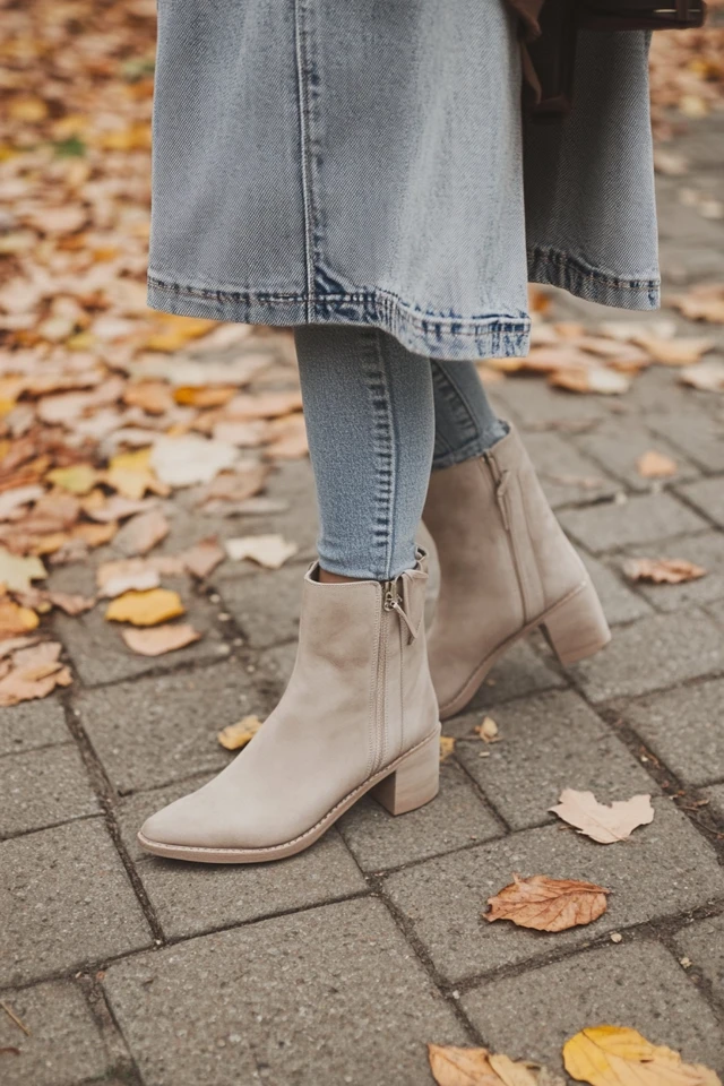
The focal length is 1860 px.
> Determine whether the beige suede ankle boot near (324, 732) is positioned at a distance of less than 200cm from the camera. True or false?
True.
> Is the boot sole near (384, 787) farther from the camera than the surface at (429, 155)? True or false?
True.
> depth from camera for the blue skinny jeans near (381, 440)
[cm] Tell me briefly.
About 127cm.
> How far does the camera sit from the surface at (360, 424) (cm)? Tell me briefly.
127cm or so.
